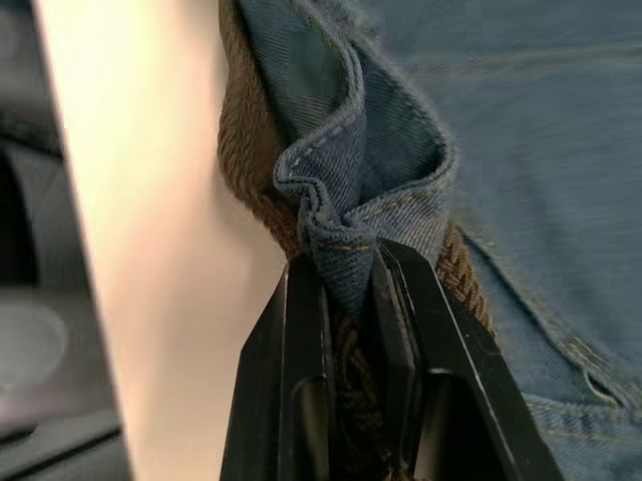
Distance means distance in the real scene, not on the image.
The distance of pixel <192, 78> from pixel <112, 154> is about 4 cm.
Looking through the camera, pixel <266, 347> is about 6 cm away.
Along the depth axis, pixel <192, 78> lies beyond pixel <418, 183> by 6 cm.
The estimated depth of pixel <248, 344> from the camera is 7 cm.
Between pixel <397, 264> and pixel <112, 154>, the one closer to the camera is pixel <397, 264>.
